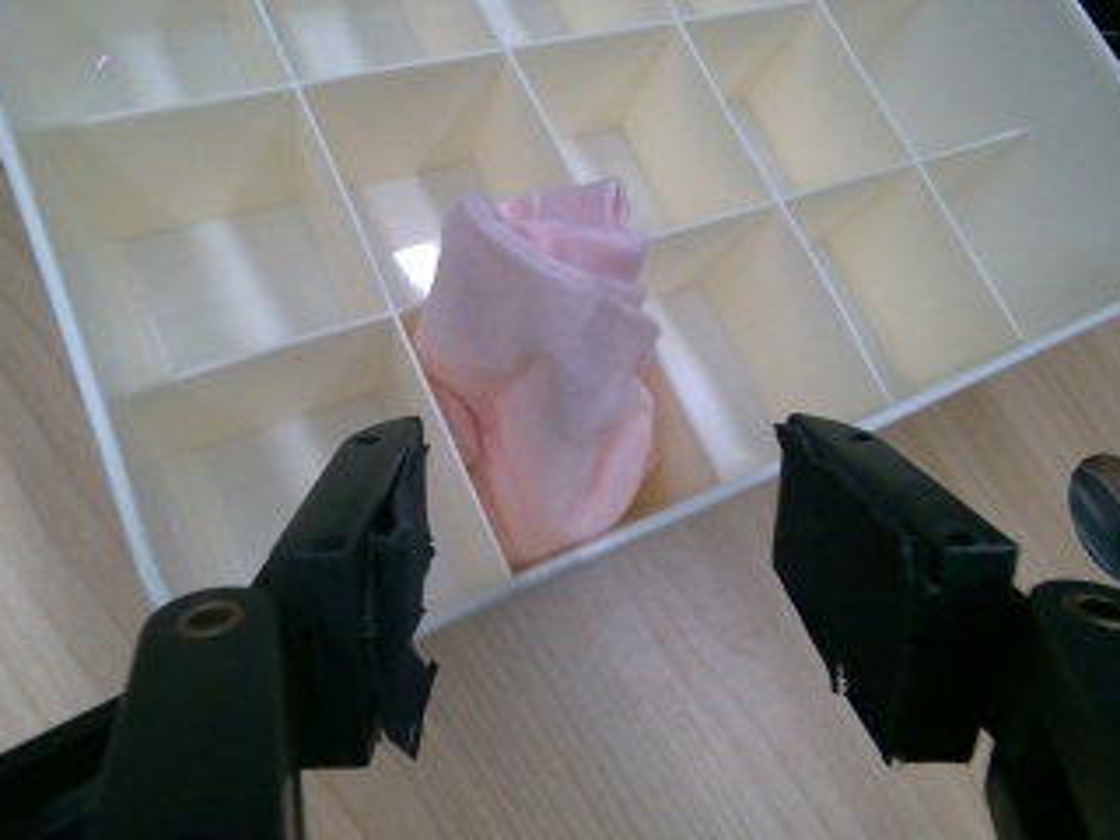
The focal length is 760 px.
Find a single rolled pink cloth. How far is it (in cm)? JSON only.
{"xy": [547, 376], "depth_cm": 16.0}
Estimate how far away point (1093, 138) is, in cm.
23.7
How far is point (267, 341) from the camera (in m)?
0.209
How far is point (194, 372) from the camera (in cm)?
15.4
